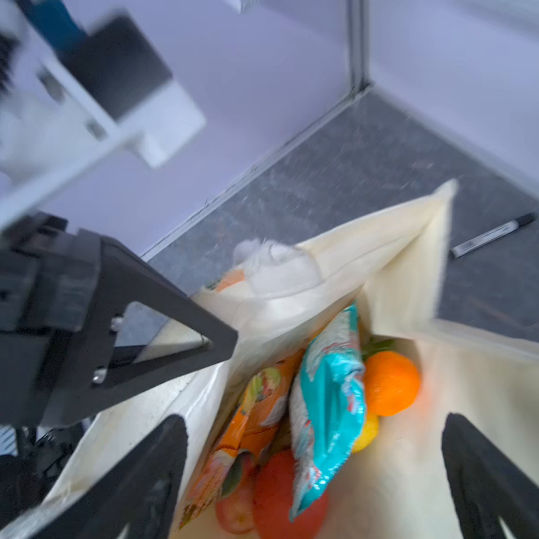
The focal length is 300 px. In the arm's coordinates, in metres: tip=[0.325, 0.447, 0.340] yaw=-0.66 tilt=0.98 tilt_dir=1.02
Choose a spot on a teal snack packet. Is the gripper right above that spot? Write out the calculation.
Teal snack packet: pixel (328, 390)
Where the gripper would land: (342, 435)
Error right in the image ≈ -0.012 m
Error up in the image ≈ 0.031 m
Image right, in the arm's axes = (cos(yaw), sin(yaw)) = (cos(-0.66), sin(-0.66)) = (0.790, -0.613)
Image up, in the arm's axes = (-sin(yaw), cos(yaw)) = (0.613, 0.790)
Move = error right × image right + error up × image up = -0.012 × (0.790, -0.613) + 0.031 × (0.613, 0.790) = (0.010, 0.032) m
New position = tip + move = (0.325, 0.447) + (0.010, 0.032) = (0.335, 0.479) m
Length of the move = √(0.010² + 0.032²) = 0.034 m
Lined up (within 0.02 m)? 0.034 ≥ 0.02, so no
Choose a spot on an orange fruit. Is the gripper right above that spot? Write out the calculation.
Orange fruit: pixel (390, 371)
Where the gripper would land: (342, 435)
Error right in the image ≈ 0.046 m
Error up in the image ≈ 0.051 m
Image right, in the arm's axes = (cos(yaw), sin(yaw)) = (cos(-0.66), sin(-0.66)) = (0.790, -0.613)
Image up, in the arm's axes = (-sin(yaw), cos(yaw)) = (0.613, 0.790)
Move = error right × image right + error up × image up = 0.046 × (0.790, -0.613) + 0.051 × (0.613, 0.790) = (0.068, 0.012) m
New position = tip + move = (0.325, 0.447) + (0.068, 0.012) = (0.393, 0.459) m
Length of the move = √(0.068² + 0.012²) = 0.069 m
Lined up (within 0.02 m)? 0.069 ≥ 0.02, so no
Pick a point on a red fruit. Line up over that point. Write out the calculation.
Red fruit: pixel (274, 483)
Where the gripper would land: (342, 435)
Error right in the image ≈ -0.070 m
Error up in the image ≈ -0.038 m
Image right, in the arm's axes = (cos(yaw), sin(yaw)) = (cos(-0.66), sin(-0.66)) = (0.790, -0.613)
Image up, in the arm's axes = (-sin(yaw), cos(yaw)) = (0.613, 0.790)
Move = error right × image right + error up × image up = -0.070 × (0.790, -0.613) + (-0.038) × (0.613, 0.790) = (-0.079, 0.013) m
New position = tip + move = (0.325, 0.447) + (-0.079, 0.013) = (0.246, 0.460) m
Length of the move = √((-0.079)² + 0.013²) = 0.080 m
Already lined up (within 0.02 m)? 0.080 ≥ 0.02, so no
